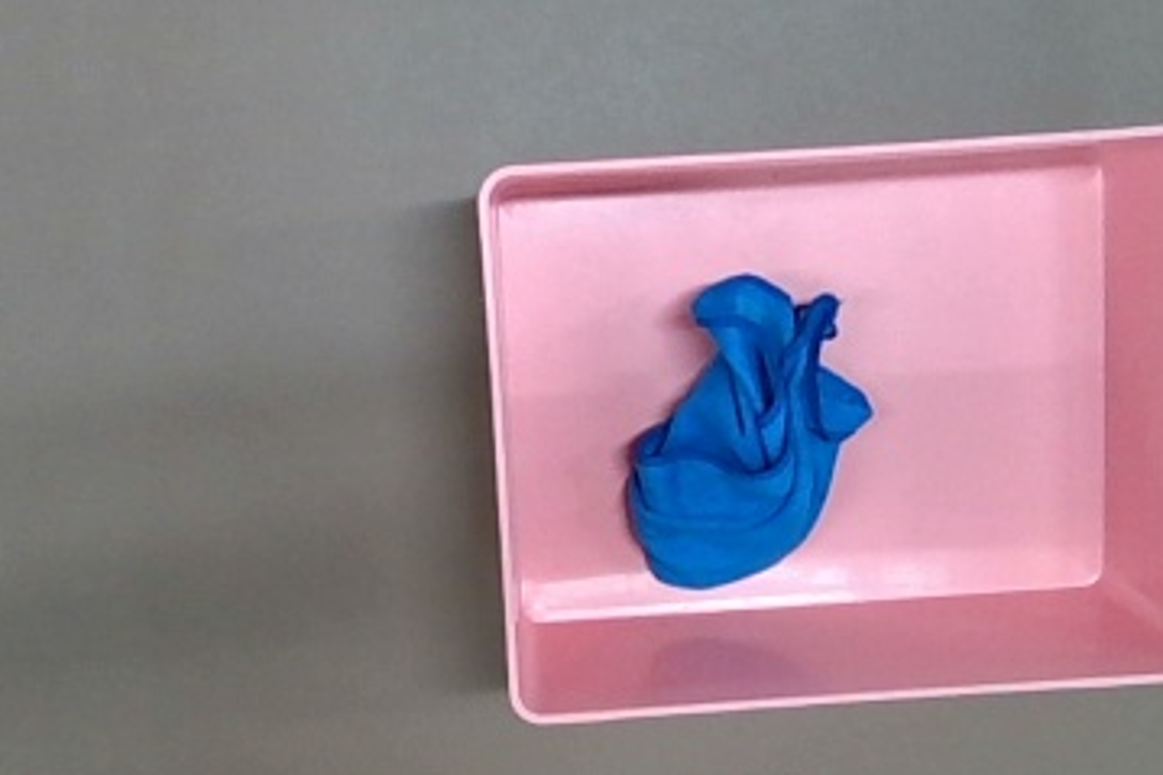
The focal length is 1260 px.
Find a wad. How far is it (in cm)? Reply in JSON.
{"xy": [736, 442], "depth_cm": 58.7}
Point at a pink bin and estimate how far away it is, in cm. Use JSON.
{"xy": [542, 416], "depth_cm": 62.8}
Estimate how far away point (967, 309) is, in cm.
62.1
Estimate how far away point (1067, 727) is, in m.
0.649
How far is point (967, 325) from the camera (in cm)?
62.2
